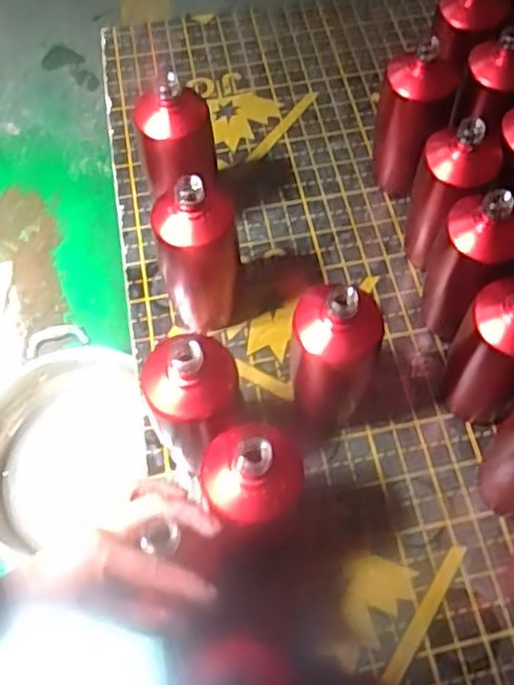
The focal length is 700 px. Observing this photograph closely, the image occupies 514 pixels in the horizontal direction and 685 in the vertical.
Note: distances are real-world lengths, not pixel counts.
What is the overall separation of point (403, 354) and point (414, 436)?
94 mm

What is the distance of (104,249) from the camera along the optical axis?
1.500 m

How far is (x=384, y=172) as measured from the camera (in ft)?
2.800

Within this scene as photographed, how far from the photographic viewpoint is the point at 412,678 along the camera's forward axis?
2.063ft

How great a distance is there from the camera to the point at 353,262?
832 mm

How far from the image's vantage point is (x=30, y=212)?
1.556 meters

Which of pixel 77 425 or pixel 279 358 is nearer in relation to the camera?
pixel 279 358

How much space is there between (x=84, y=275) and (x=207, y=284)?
2.396 feet

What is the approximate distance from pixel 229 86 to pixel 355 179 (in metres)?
0.244

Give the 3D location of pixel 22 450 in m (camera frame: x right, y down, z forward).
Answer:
(-0.386, 0.176, 1.196)

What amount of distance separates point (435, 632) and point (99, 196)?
46.99 inches

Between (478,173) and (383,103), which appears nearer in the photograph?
(478,173)

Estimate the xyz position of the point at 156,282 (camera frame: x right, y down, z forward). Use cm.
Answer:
(-11.8, -7.3, 83.6)

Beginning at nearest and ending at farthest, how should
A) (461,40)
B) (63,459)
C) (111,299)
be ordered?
(461,40), (63,459), (111,299)

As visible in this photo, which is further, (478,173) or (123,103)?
(123,103)

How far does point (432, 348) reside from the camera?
2.554 ft

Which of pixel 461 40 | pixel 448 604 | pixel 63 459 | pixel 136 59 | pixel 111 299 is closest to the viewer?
pixel 448 604

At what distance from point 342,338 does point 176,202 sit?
0.202 metres

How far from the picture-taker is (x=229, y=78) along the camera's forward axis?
0.985m

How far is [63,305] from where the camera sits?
4.774 feet

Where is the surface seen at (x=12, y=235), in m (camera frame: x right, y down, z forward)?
(-0.527, -0.233, 1.532)

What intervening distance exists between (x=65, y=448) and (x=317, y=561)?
644 millimetres

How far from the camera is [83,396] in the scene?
1.206 m
